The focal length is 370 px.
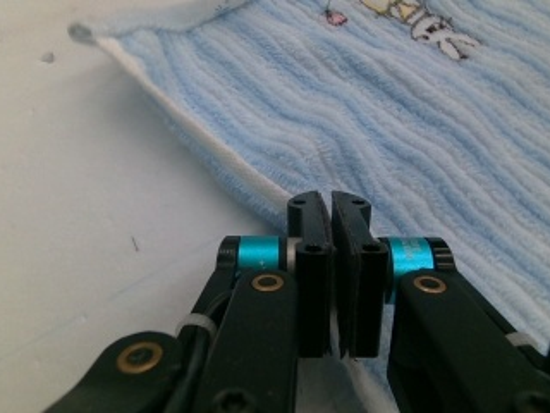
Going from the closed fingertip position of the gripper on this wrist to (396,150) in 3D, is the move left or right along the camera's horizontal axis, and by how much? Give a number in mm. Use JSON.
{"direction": "right", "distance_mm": 29}

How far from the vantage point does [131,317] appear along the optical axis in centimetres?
10.6

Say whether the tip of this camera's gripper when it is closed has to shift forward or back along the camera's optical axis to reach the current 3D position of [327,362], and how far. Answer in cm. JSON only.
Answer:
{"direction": "back", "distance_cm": 3.0}

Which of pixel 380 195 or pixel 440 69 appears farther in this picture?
pixel 440 69

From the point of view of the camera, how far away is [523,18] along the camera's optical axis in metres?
0.17

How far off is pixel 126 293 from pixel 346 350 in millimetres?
65

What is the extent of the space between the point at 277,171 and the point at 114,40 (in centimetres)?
8.6

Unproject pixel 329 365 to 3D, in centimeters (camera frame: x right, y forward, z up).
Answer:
(1.2, 8.3, -3.6)

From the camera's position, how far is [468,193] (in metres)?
0.12

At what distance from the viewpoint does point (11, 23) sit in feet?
0.58

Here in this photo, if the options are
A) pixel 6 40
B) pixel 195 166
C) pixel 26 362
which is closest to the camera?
pixel 26 362

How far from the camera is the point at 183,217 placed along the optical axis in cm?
12.1

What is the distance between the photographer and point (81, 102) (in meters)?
0.15

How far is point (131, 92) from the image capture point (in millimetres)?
148

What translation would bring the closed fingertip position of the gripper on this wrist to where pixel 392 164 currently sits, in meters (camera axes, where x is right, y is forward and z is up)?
(0.027, 0.015, 0.022)

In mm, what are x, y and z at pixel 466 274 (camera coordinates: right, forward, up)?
(57, 108, -20)

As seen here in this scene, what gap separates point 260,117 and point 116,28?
0.236 feet

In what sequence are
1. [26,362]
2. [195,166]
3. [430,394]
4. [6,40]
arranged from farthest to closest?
[6,40], [195,166], [26,362], [430,394]

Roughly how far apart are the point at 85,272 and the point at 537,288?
0.13 m

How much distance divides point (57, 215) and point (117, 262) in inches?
1.11

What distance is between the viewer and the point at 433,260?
7.8cm

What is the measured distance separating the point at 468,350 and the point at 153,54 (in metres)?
0.14

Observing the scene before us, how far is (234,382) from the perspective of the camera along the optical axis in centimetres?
4.9

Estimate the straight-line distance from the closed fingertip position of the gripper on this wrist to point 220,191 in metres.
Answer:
0.03

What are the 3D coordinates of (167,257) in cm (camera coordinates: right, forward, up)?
(-3.3, 11.5, -1.5)

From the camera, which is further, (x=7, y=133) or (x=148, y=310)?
(x=7, y=133)

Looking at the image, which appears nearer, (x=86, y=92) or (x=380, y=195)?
(x=380, y=195)
